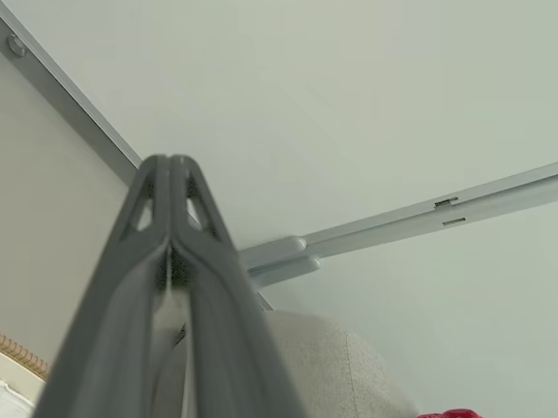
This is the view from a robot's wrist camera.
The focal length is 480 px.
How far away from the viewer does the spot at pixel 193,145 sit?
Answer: 74.9 centimeters
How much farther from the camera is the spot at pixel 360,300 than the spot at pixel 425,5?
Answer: 46.9 centimeters
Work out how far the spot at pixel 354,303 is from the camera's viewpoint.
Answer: 108.0 centimeters
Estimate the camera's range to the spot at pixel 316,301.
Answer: 107.8 centimeters
